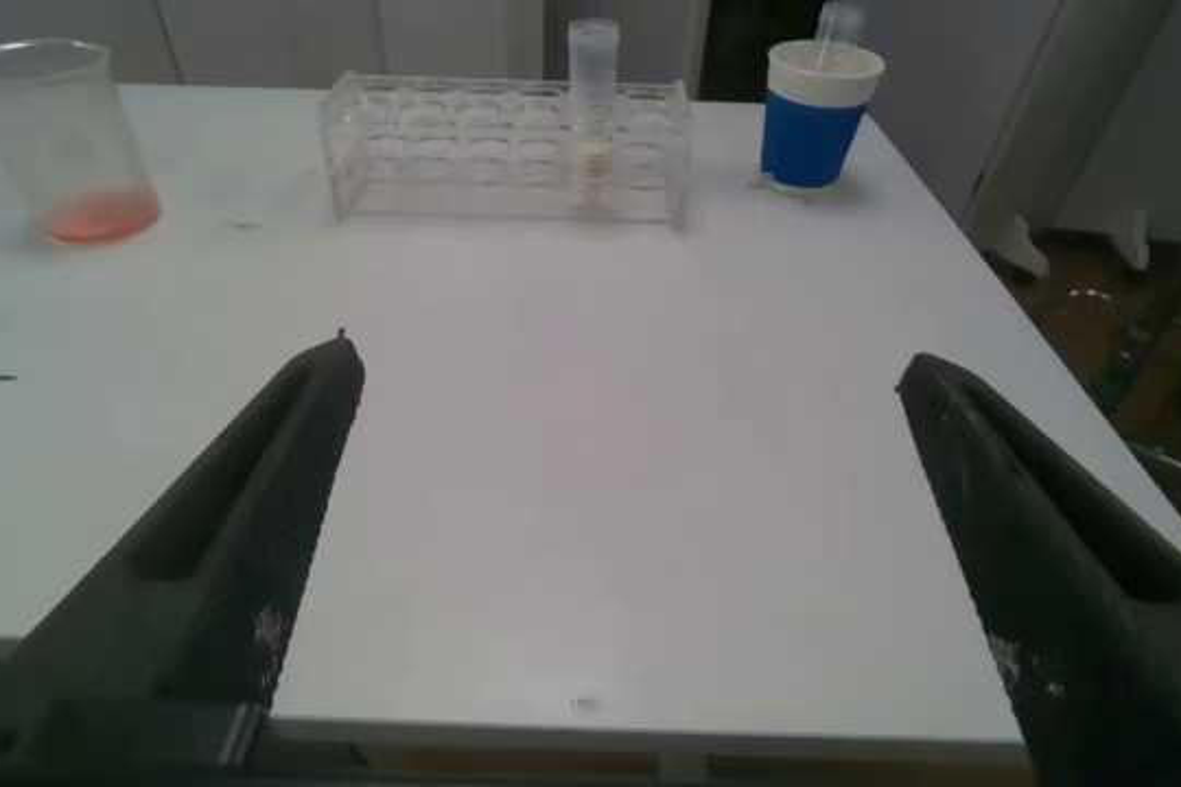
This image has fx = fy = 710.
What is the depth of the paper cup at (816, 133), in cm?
49.5
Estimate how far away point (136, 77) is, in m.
1.34
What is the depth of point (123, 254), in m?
0.44
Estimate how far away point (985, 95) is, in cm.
143.1
